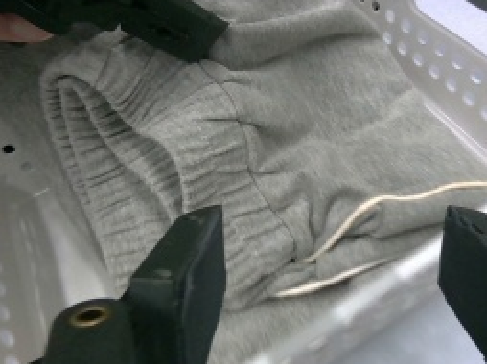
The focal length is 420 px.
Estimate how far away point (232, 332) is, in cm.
18.7
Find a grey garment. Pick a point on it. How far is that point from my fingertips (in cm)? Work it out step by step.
Where the fingertips would meet: pixel (331, 236), depth ≈ 11.2 cm
Grey garment: pixel (282, 131), depth ≈ 20.9 cm
Forward = object depth - fingertip depth = 20.9 - 11.2 = 9.7 cm
Right of the fingertips ≈ -1.7 cm
Down from the fingertips ≈ -4.7 cm
Total distance = sqrt(forward^2 + right^2 + down^2) = sqrt(9.7^2 + (-1.7)^2 + (-4.7)^2) = 10.9 cm
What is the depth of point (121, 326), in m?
0.064
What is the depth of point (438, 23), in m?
0.239
